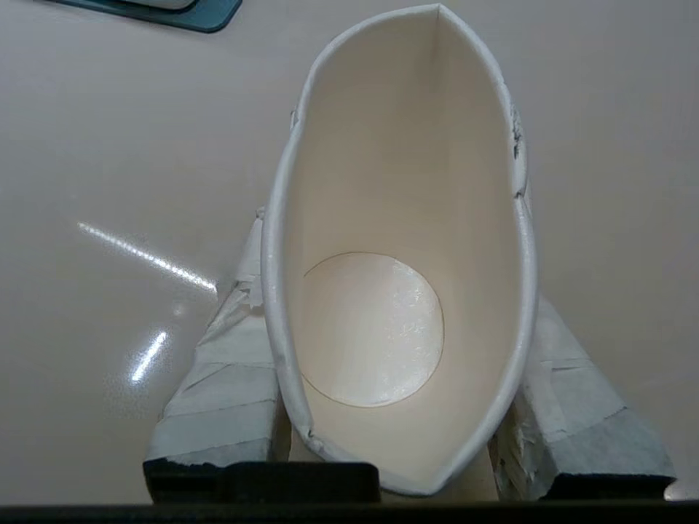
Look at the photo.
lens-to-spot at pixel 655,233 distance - 18.9 cm
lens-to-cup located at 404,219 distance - 16.4 cm
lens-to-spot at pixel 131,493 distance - 16.1 cm
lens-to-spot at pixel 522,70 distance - 23.4 cm
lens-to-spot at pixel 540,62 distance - 23.6 cm
